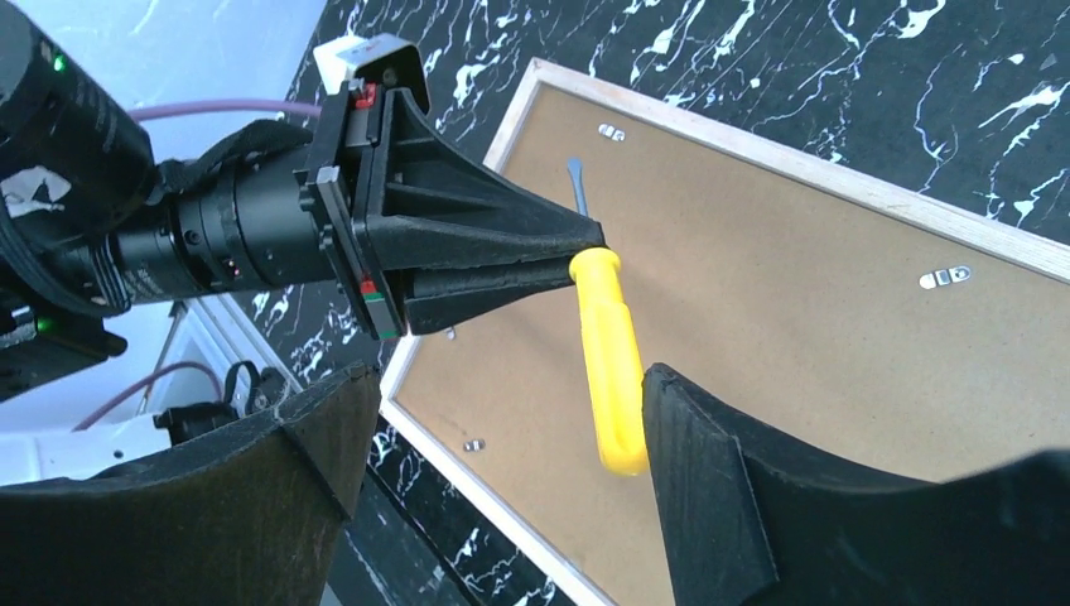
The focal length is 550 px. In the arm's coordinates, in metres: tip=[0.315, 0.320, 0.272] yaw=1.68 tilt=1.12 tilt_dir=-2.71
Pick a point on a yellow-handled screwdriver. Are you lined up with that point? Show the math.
Yellow-handled screwdriver: at (610, 360)
Spot straight below the gripper: (723, 384)
Gap right in the picture ≈ 0.016 m (measured in the arm's xy plane; from this camera angle, the point appears left of the landing spot)
Gap up in the picture ≈ 0.004 m
Picture right, in the arm's axes = (cos(yaw), sin(yaw)) = (cos(1.68), sin(1.68)) = (-0.109, 0.994)
Picture up, in the arm's axes = (-sin(yaw), cos(yaw)) = (-0.994, -0.109)
Move = gap right × picture right + gap up × picture up = 0.016 × (-0.109, 0.994) + 0.004 × (-0.994, -0.109) = (-0.006, 0.015) m
Target = tip + move = (0.315, 0.320) + (-0.006, 0.015) = (0.309, 0.335) m
Distance to move = √((-0.006)² + 0.015²) = 0.016 m
Lined up (within 0.02 m)? 0.016 < 0.02, so yes
